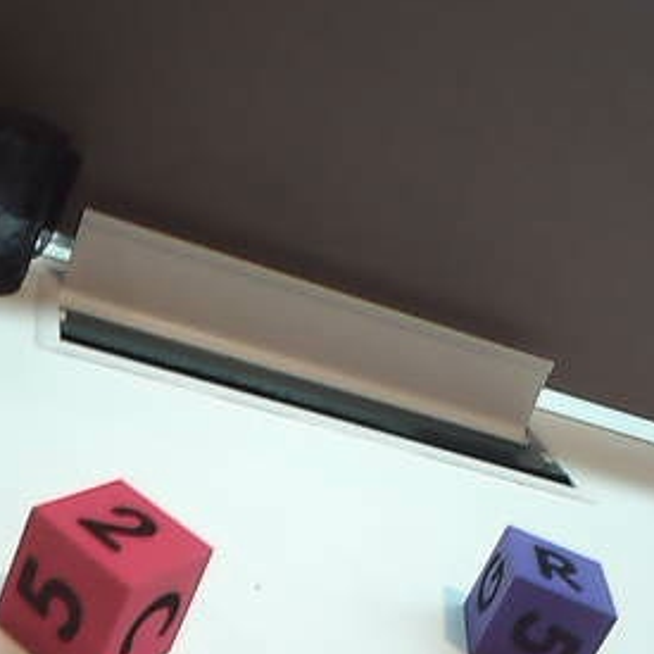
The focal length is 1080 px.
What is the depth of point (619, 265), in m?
0.815
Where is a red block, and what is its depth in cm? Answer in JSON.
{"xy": [96, 595], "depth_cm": 37.3}
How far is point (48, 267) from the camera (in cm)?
74.8
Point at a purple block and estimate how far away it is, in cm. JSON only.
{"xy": [541, 612], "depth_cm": 49.2}
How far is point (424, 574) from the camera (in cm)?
56.3
